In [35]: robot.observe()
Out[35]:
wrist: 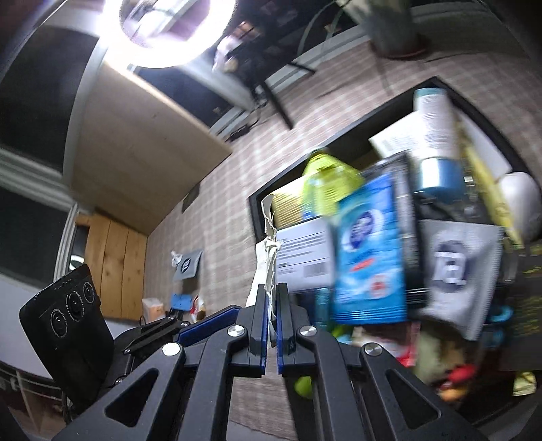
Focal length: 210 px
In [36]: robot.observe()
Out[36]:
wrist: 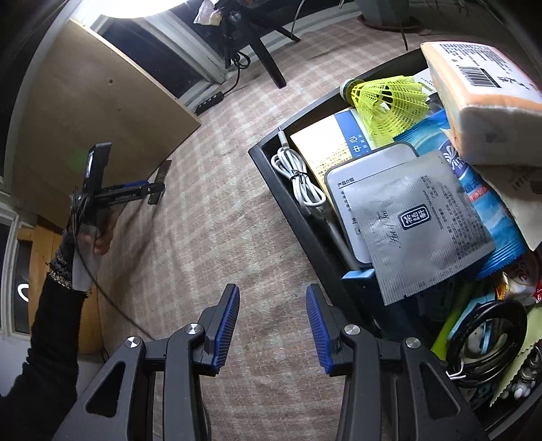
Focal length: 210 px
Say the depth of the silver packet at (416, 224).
3.5 inches
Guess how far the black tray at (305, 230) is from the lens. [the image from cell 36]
5.8 inches
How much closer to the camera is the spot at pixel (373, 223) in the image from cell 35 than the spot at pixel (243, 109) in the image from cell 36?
5.4 inches
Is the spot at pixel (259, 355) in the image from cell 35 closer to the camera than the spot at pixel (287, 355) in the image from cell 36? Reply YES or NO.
YES
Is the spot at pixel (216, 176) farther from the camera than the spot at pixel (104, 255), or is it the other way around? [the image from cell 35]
the spot at pixel (104, 255)
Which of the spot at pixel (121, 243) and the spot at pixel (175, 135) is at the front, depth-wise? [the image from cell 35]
the spot at pixel (175, 135)
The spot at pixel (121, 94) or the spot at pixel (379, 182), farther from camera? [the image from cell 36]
the spot at pixel (121, 94)
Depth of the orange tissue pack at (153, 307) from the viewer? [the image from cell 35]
16.7 inches
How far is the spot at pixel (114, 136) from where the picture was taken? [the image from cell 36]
11.6 inches
